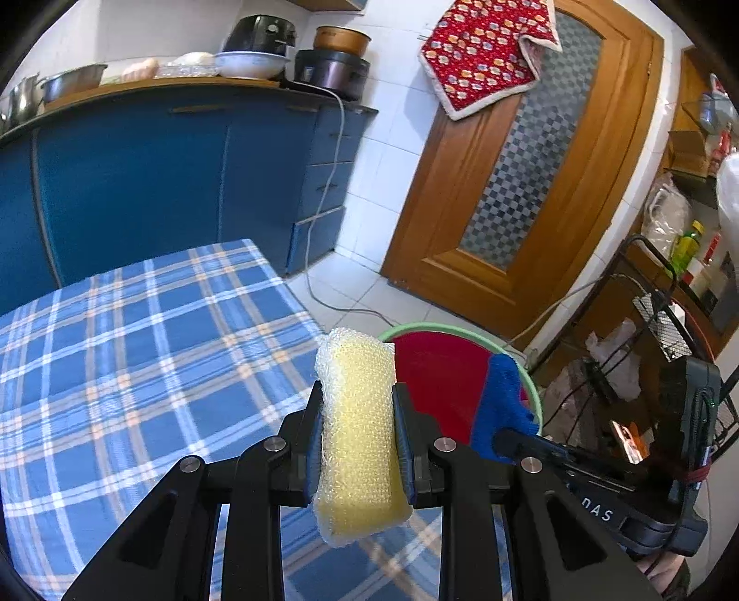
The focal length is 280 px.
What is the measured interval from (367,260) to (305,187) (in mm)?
603

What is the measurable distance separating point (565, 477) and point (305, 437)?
13.6 centimetres

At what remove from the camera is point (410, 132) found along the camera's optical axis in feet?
3.443

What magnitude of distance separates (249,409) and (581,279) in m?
1.369

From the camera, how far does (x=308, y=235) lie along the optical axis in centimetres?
117.9

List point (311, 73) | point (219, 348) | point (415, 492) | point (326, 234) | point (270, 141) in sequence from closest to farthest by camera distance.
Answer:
point (415, 492) → point (219, 348) → point (270, 141) → point (311, 73) → point (326, 234)

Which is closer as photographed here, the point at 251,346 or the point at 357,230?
the point at 251,346

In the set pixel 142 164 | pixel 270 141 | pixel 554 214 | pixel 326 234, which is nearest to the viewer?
pixel 142 164

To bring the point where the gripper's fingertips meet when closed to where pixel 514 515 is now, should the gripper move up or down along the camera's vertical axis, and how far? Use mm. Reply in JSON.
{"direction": "down", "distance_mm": 20}

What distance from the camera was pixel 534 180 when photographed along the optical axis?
90.8cm

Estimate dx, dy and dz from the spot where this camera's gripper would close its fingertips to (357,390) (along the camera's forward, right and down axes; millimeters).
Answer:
(-26, -2, -7)

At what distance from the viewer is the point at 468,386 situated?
17.07 inches

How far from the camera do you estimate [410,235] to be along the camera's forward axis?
1238mm

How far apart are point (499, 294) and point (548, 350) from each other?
0.656 meters

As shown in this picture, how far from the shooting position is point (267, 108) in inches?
23.07

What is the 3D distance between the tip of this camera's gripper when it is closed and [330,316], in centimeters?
104.1

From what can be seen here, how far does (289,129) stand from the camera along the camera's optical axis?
0.717 metres

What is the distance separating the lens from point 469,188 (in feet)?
3.378

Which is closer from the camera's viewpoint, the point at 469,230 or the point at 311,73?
the point at 311,73

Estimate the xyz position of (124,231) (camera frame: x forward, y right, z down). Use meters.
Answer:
(0.425, -0.501, -0.177)

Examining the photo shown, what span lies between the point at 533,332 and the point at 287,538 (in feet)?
4.740

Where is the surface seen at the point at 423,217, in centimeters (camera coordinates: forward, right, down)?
(116.8, 26.4, -42.4)

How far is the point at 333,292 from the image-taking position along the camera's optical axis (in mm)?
1281

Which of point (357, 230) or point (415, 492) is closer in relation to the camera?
point (415, 492)

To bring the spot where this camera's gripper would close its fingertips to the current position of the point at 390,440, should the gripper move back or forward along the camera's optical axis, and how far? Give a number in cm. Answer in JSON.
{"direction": "back", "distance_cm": 3.1}

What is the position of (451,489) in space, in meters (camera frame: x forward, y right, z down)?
(0.060, 0.023, 0.044)

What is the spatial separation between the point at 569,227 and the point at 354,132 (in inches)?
39.77
